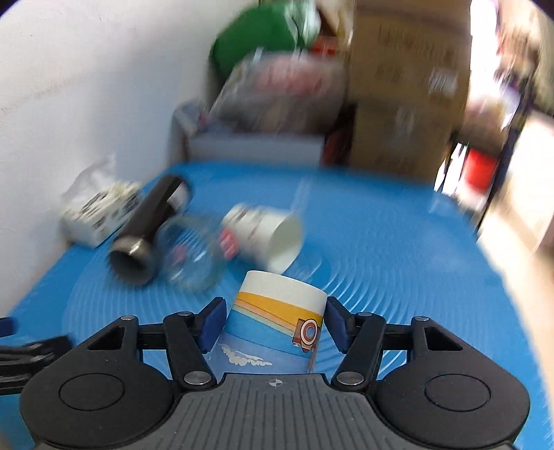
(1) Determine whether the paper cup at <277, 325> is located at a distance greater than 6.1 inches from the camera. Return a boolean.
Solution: False
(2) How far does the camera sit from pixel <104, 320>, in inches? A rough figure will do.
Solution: About 9 inches.
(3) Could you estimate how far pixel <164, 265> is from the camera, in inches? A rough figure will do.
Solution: The depth is 11 inches.
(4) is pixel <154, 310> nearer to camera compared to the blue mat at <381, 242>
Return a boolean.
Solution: True
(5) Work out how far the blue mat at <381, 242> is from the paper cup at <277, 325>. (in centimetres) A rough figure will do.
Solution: Approximately 29 centimetres.
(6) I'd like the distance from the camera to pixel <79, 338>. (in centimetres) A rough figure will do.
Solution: Maybe 20 centimetres.
